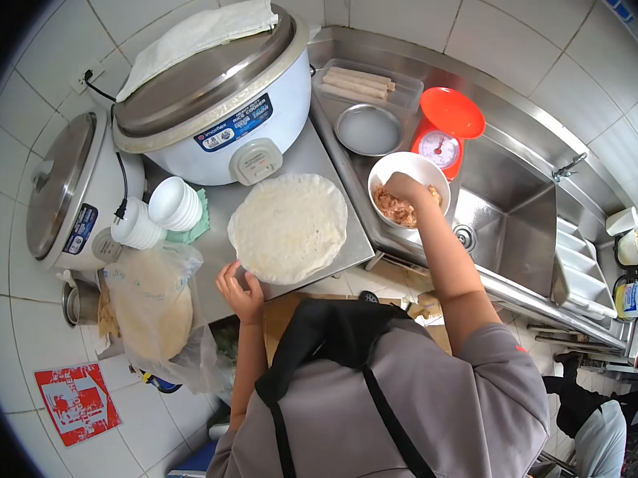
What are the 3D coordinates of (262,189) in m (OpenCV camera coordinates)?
(-0.130, -0.113, 0.547)

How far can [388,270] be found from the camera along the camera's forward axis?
1284mm

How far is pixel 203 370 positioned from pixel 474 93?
1.082 metres

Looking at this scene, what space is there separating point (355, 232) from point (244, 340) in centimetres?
31.6

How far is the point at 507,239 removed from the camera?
0.816 metres

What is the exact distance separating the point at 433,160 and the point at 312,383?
57.8 centimetres

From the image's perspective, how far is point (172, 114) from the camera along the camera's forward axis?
288 mm

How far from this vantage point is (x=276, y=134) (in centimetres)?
43.8

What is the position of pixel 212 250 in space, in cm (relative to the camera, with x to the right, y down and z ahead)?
(-28.5, 3.1, 61.3)

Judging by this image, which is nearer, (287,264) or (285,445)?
(285,445)

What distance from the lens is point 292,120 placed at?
47.7cm

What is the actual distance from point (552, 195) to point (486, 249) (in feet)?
1.254

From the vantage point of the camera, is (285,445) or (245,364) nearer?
(285,445)

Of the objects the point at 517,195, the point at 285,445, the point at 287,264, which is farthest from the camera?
the point at 517,195

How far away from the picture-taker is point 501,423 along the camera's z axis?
12.0 cm

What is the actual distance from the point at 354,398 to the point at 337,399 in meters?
0.018

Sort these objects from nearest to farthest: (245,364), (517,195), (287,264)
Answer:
(245,364) < (287,264) < (517,195)

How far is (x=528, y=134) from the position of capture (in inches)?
21.52

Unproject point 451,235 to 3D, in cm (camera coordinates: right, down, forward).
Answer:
(21.6, -0.7, 36.0)

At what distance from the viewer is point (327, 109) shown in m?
0.650

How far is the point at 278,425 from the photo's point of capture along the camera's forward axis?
0.191 meters

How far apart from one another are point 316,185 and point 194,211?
27.9 cm
